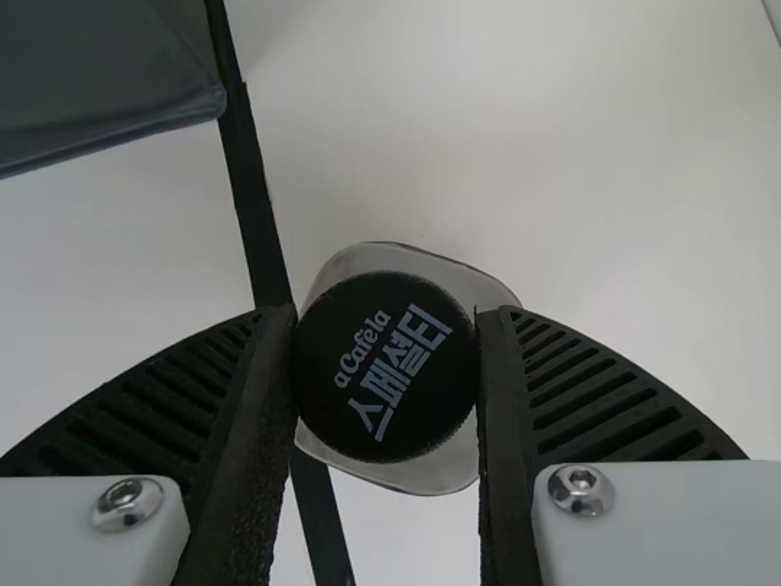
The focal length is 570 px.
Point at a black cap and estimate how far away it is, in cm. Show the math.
Location: (386, 349)
Opposite edges: (384, 272), (384, 460)
Size in pixels = 460 - 272 = 188 px
True size ≈ 3.6 cm
Depth = focal length × true size / size in pixels = 570 × 3.6 / 188 = 10.9 cm
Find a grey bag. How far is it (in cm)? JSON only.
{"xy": [90, 55], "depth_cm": 24.5}
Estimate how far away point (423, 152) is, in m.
0.31
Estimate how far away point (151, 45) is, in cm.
25.2
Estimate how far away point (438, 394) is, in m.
0.11
